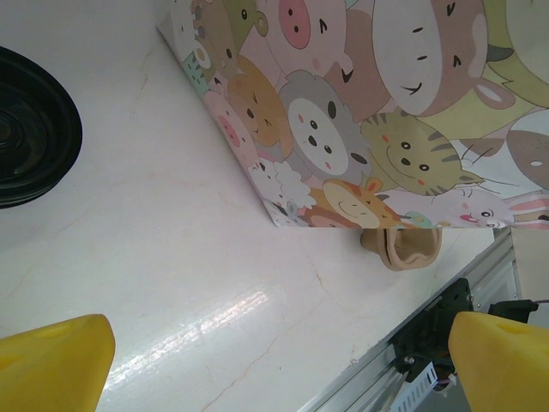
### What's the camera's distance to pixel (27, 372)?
6.5 centimeters.

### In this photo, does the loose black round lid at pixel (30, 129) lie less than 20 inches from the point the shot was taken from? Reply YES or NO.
YES

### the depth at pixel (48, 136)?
Looks like 21.0 centimeters.

